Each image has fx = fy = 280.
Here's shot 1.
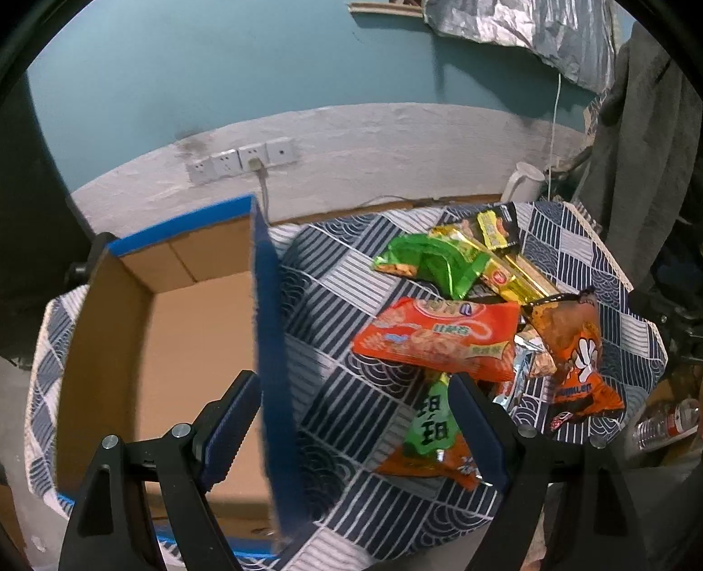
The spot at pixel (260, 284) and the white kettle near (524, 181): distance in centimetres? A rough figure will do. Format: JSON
{"value_cm": 96}
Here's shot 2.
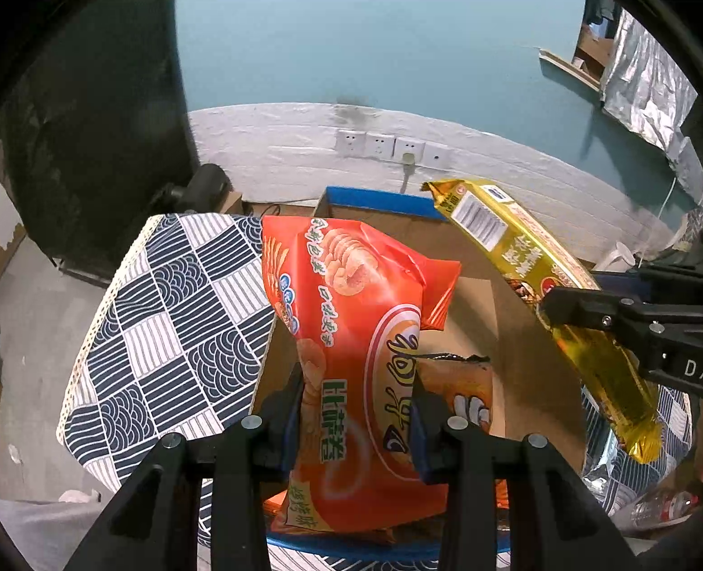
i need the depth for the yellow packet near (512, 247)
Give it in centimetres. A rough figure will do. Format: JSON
{"value_cm": 13}
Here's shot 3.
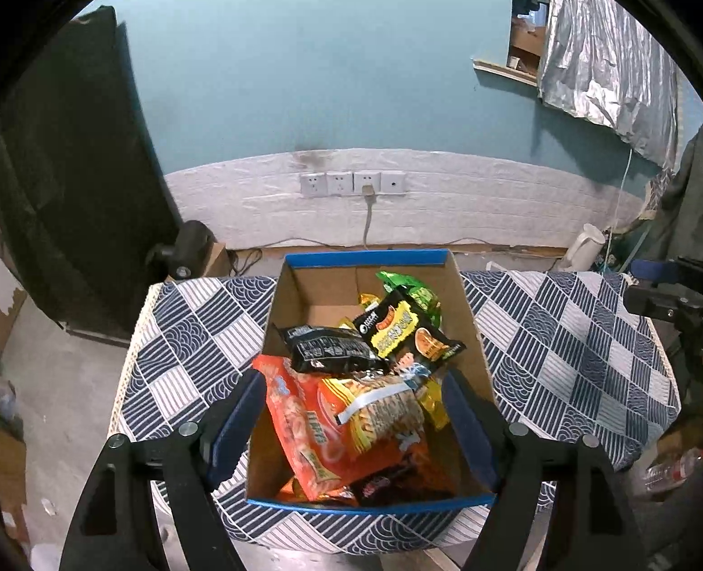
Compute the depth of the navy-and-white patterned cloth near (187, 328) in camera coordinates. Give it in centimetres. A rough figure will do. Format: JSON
{"value_cm": 42}
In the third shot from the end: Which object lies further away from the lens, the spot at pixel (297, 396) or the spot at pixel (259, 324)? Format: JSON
{"value": "spot at pixel (297, 396)"}
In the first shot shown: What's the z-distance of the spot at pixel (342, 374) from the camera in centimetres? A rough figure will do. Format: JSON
{"value_cm": 26}
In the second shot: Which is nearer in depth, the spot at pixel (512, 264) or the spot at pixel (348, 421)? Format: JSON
{"value": "spot at pixel (348, 421)"}
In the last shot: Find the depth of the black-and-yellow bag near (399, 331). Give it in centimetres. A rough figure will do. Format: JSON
{"value_cm": 27}
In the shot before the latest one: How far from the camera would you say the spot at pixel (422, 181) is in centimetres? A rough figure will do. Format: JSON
{"value_cm": 82}
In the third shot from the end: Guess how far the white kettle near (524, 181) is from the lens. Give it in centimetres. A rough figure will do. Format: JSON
{"value_cm": 79}
